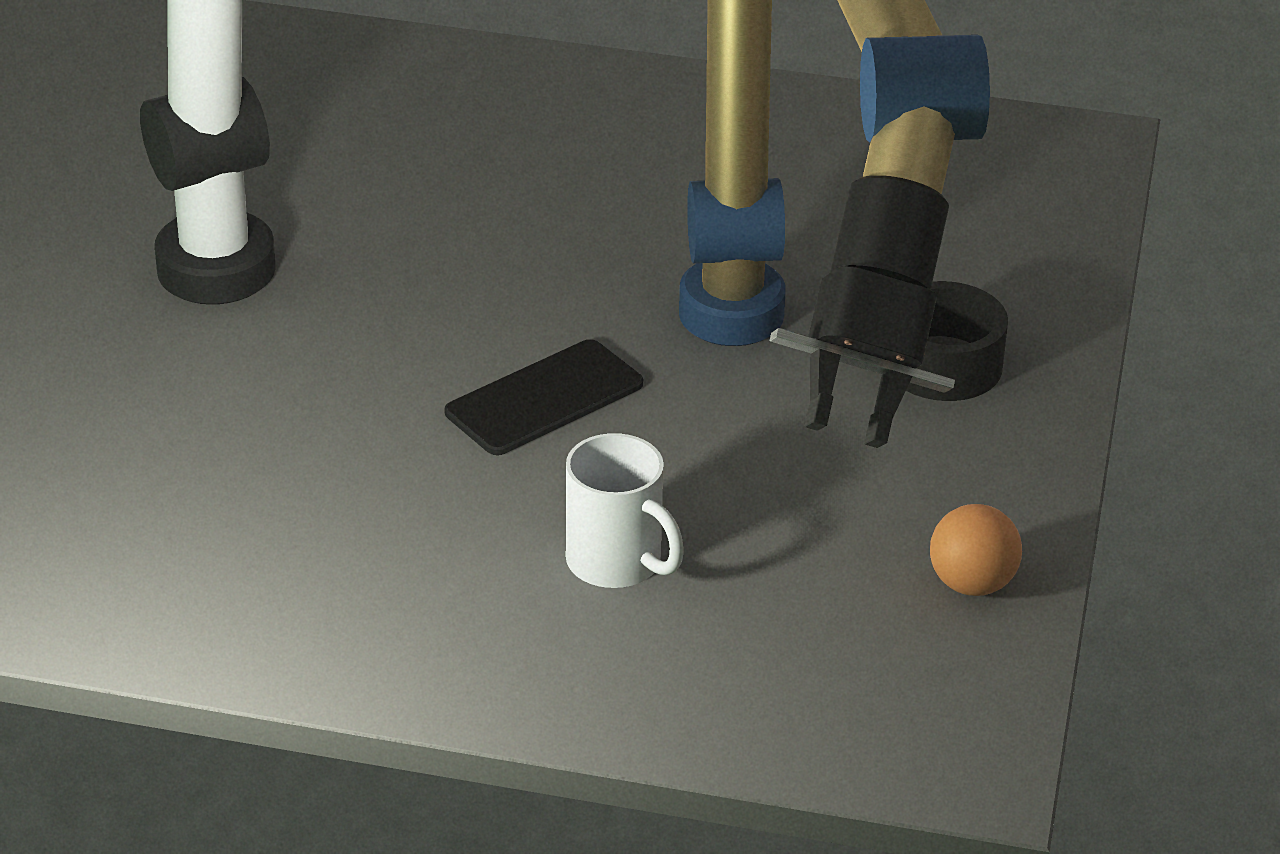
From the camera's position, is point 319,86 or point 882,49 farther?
point 319,86

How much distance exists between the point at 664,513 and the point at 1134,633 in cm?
151.9

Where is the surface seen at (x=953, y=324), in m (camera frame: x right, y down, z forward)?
(0.254, -0.083, 2.425)

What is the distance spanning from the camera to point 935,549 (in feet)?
7.096

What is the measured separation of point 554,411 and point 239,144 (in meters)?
0.332

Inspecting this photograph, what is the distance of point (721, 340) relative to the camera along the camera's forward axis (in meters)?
2.411

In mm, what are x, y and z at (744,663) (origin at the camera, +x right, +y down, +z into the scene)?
(74, 168, 2125)

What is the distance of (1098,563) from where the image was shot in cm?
362.9

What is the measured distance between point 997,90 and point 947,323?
6.904 feet

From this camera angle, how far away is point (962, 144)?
265.8 centimetres

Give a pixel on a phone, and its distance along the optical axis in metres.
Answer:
(543, 397), 2.348 metres

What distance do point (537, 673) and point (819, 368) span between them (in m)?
0.401

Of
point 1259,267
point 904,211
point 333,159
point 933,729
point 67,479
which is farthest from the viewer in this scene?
point 1259,267

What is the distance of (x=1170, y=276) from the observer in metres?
4.101

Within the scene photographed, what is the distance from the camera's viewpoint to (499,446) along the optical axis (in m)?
2.299

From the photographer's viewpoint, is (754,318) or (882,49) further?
(754,318)

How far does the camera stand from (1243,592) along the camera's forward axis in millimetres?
3592

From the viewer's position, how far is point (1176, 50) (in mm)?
4567

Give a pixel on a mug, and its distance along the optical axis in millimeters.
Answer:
(617, 512), 2141 millimeters
